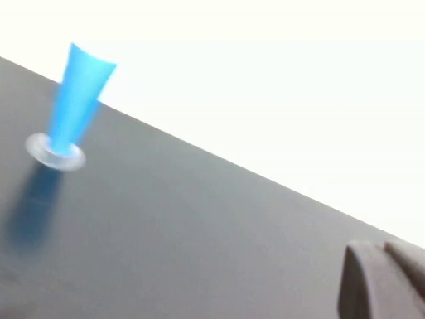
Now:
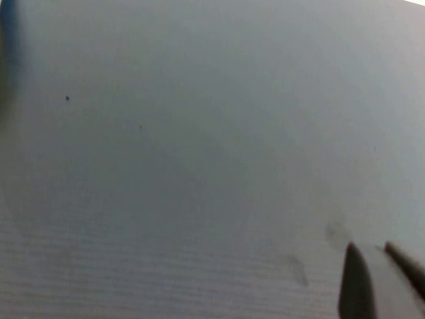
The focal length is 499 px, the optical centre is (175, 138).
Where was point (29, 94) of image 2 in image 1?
[48, 310]
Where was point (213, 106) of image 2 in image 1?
out of view
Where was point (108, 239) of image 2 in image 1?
out of view
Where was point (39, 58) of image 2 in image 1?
[64, 271]
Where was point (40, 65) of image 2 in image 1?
[63, 278]
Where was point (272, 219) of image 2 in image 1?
out of view
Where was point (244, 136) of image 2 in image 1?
out of view
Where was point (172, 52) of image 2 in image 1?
[177, 274]
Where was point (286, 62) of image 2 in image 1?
[275, 296]
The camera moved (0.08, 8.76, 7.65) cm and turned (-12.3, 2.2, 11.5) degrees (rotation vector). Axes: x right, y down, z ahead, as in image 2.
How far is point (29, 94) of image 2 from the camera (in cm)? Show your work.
Same point in image 1: (48, 310)
Lens distortion: small
Corrected for the turn = (48, 310) rotated by (12.3, -2.2, -11.5) degrees = (60, 221)
Shift in y = 221 - 94 = 127 px
Pixels from centre = 221 - 138 = 83 px
Depth = (focal length * move down - pixels from centre * move ahead) / shift = (499 * 8.76 - 83 * 7.65) / 127 = (4371.24 - 634.95) / 127 = 3736.29 / 127 = 29.4 cm
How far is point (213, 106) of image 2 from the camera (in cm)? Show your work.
Same point in image 1: out of view, so can't triangulate
Depth by eye ≈ 34.0 cm
